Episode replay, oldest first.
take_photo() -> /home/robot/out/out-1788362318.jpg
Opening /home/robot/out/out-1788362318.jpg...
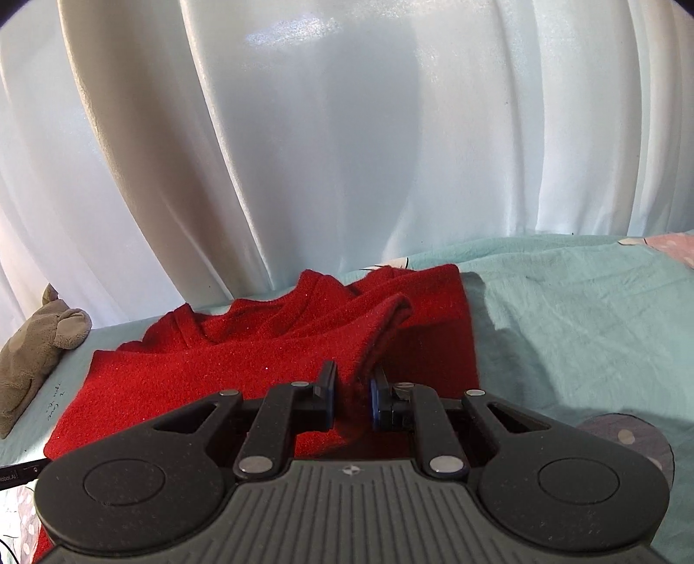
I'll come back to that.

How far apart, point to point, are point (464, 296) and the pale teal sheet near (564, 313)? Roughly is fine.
9 cm.
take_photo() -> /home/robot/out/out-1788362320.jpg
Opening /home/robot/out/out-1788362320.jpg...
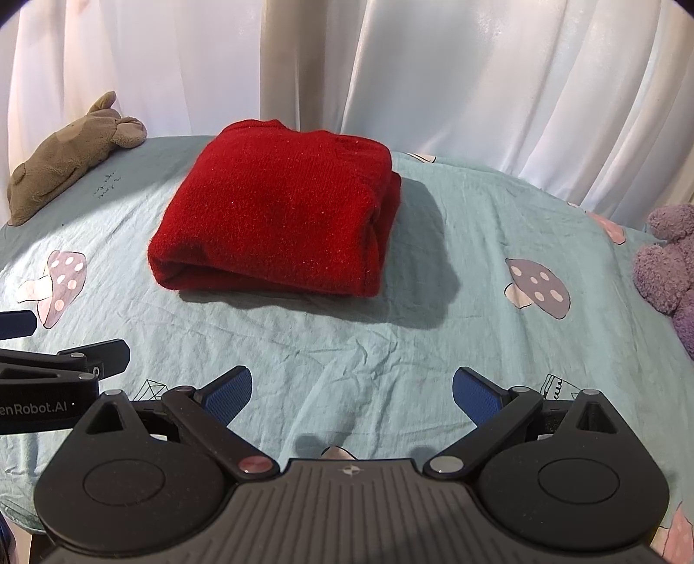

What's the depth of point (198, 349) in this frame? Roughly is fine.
26 cm.
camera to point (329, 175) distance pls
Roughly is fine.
28 cm.
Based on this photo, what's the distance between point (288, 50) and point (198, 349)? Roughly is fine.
47 cm.
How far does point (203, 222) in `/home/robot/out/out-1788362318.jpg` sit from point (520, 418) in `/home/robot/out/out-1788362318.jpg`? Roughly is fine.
40 cm.
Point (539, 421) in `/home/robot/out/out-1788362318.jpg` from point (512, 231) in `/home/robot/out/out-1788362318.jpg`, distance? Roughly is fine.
34 cm.
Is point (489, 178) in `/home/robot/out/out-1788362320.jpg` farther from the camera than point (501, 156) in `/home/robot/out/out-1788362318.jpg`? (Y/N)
Y.
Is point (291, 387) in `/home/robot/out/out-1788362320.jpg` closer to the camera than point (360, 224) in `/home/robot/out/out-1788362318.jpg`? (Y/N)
Y.
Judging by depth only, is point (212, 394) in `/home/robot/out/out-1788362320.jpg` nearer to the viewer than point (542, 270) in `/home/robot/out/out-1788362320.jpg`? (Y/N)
Y.
